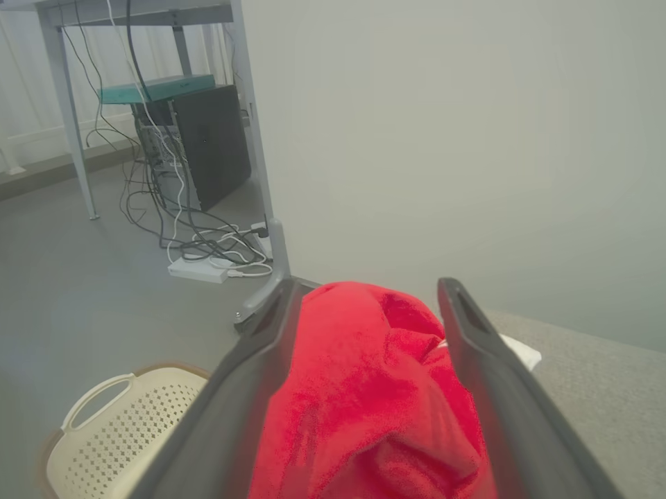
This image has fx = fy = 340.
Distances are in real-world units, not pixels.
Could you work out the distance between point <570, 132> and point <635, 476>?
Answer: 453 millimetres
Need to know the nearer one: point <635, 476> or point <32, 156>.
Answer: Point <635, 476>
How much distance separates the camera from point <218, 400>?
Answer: 70 millimetres
